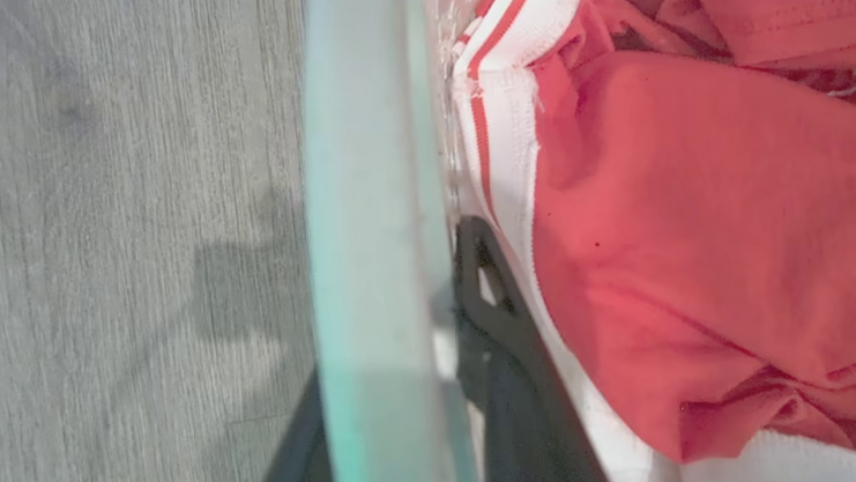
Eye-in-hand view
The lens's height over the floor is 28.2 cm.
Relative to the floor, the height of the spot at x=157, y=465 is 0.0 cm.
